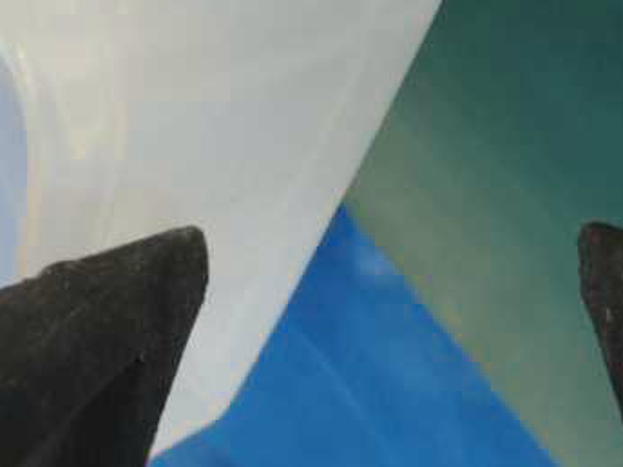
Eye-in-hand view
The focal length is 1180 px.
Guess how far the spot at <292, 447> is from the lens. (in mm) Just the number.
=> 357
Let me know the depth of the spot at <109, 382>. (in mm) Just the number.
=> 133
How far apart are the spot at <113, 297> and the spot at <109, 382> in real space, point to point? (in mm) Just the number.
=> 12
